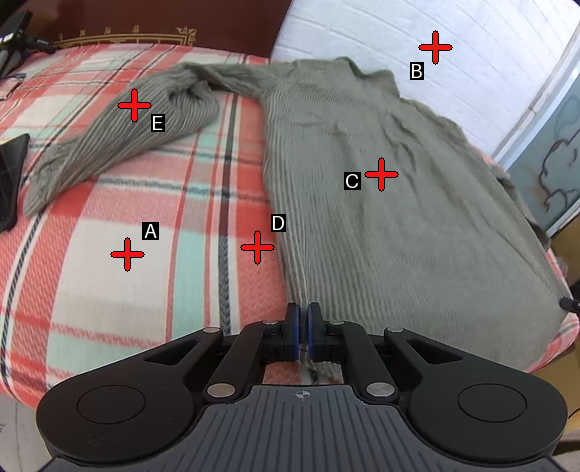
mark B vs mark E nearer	mark E
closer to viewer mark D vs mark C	mark D
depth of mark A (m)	0.15
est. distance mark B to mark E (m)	0.67
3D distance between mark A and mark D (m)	0.09
